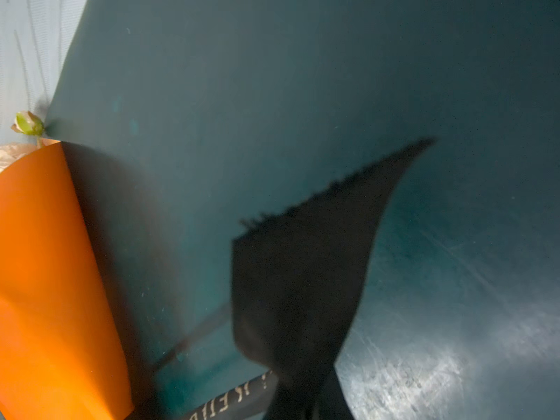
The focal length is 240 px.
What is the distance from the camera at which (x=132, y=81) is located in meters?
0.265

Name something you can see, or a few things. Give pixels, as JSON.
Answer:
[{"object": "orange paper wrap", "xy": [33, 275]}]

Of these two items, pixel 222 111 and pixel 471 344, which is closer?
pixel 471 344

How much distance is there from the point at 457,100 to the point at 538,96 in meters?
0.030

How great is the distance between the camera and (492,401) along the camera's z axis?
10.7 centimetres

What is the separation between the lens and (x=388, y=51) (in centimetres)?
12.5

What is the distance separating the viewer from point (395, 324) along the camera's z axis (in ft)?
0.430

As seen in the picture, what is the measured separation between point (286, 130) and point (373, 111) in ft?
0.195

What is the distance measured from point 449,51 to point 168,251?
0.263 metres

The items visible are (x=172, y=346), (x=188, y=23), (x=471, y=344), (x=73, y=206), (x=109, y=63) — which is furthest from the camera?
(x=73, y=206)

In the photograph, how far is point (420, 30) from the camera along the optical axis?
0.115 metres

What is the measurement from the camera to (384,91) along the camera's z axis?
5.01 inches

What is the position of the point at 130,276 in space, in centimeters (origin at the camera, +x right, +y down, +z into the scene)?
(-16.8, 7.1, 28.8)

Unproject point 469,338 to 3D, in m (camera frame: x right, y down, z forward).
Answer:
(0.096, 0.061, 0.111)

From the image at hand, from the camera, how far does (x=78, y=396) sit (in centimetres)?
26.3

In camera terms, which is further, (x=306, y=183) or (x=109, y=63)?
(x=109, y=63)

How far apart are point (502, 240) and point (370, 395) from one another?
0.113 meters

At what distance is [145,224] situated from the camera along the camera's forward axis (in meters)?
0.266
